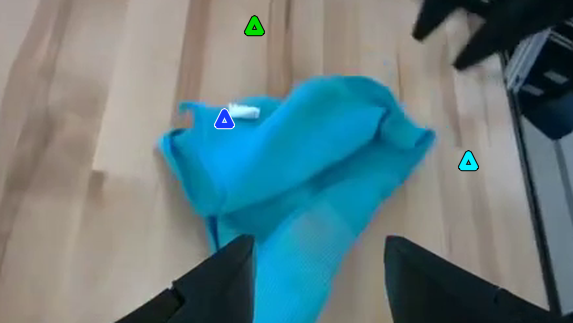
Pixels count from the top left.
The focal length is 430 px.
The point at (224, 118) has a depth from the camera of 306 mm.
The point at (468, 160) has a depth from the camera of 455 mm.
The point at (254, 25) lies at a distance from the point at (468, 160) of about 265 mm.
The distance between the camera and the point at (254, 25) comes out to 381 mm.
